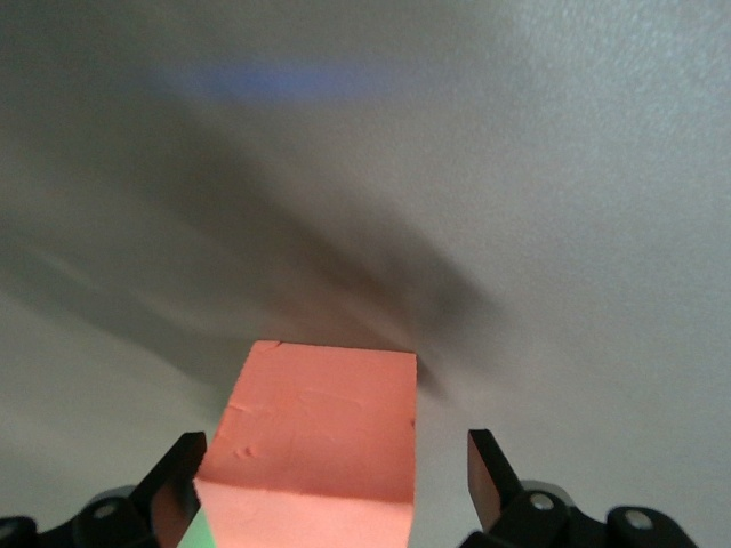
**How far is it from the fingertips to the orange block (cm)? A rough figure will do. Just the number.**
5

